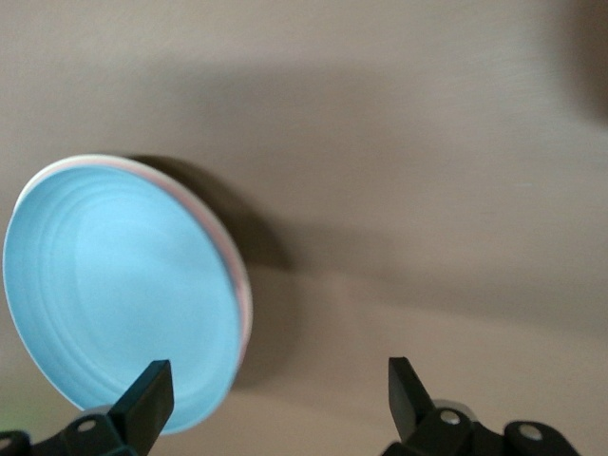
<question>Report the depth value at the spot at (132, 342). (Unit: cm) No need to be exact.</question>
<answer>30 cm.</answer>
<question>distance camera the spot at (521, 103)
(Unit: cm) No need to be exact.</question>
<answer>19 cm.</answer>
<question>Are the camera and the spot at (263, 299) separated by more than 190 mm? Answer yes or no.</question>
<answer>Yes.</answer>
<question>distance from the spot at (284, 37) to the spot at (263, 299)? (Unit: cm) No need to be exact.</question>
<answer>18 cm.</answer>
